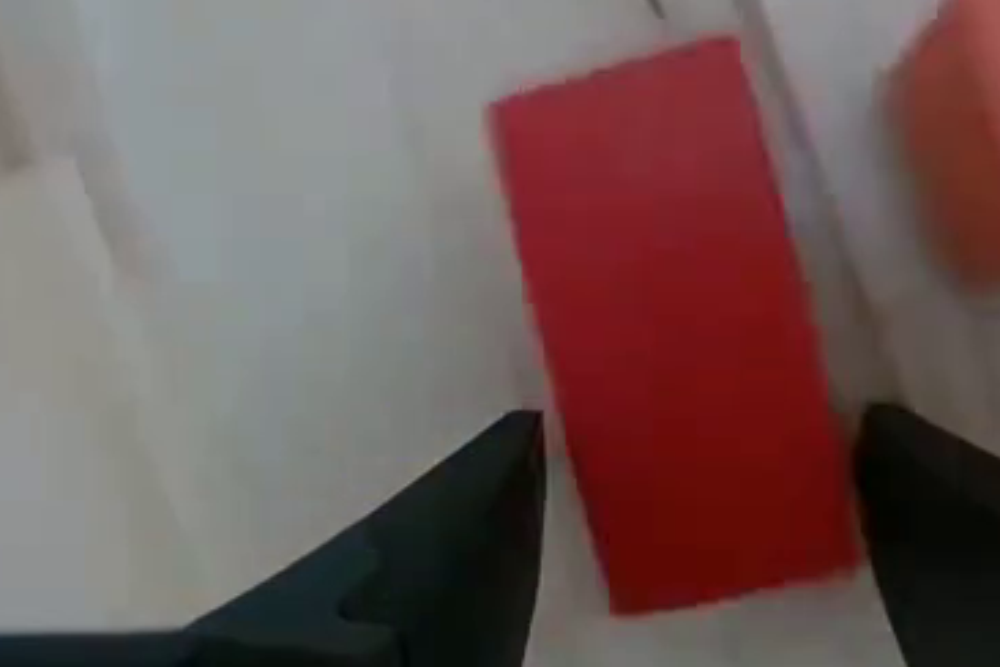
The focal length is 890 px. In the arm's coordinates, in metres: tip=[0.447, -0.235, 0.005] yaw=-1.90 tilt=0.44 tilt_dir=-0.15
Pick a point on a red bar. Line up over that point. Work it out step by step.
Red bar: pixel (678, 321)
Spot straight below the gripper: (707, 449)
Gap right in the image ≈ -0.003 m
Gap up in the image ≈ 0.015 m
Image right, in the arm's axes = (cos(yaw), sin(yaw)) = (cos(-1.90), sin(-1.90)) = (-0.323, -0.946)
Image up, in the arm's axes = (-sin(yaw), cos(yaw)) = (0.946, -0.323)
Move = gap right * image right + gap up * image up = -0.003 * (-0.323, -0.946) + 0.015 * (0.946, -0.323) = (0.015, -0.002) m
Goal = tip + move = (0.447, -0.235) + (0.015, -0.002) = (0.462, -0.237) m
Length of the move = sqrt(0.015^2 + (-0.002)^2) = 0.015 m
Already lined up (within 0.02 m)? 0.015 < 0.02, so yes
